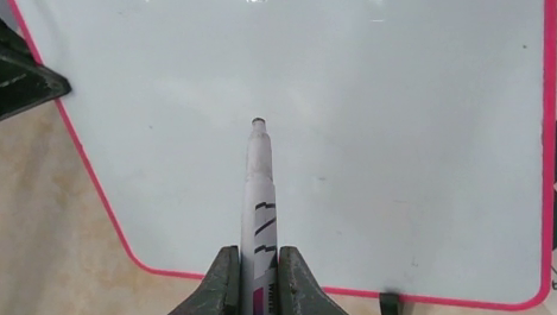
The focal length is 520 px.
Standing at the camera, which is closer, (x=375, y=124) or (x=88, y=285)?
(x=375, y=124)

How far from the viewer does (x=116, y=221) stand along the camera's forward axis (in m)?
0.454

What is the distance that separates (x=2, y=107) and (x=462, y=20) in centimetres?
34.0

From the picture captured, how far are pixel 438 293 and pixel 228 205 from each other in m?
0.168

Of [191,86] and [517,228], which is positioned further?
[191,86]

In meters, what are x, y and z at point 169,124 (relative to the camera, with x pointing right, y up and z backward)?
(-0.080, 0.024, -0.378)

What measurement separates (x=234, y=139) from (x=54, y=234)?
1.062 ft

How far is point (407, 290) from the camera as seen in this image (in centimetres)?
36.8

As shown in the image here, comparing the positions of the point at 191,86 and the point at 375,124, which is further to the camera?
the point at 191,86

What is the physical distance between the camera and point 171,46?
346 mm

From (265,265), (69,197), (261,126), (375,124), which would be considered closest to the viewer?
(265,265)

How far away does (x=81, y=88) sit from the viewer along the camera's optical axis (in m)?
0.390

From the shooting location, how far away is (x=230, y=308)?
0.095 meters

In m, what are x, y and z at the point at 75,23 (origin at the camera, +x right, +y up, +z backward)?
(-0.141, 0.093, -0.362)

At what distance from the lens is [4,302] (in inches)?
22.88

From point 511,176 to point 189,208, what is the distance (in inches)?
9.42

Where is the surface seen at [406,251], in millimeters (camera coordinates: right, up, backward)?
(90, -66, -356)

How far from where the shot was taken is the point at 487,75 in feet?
0.917

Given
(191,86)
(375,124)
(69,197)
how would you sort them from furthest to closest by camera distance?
(69,197), (191,86), (375,124)

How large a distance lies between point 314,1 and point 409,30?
0.056m

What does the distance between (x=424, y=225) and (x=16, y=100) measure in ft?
1.049

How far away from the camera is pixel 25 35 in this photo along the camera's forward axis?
38.4 cm

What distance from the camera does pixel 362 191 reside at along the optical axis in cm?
34.7
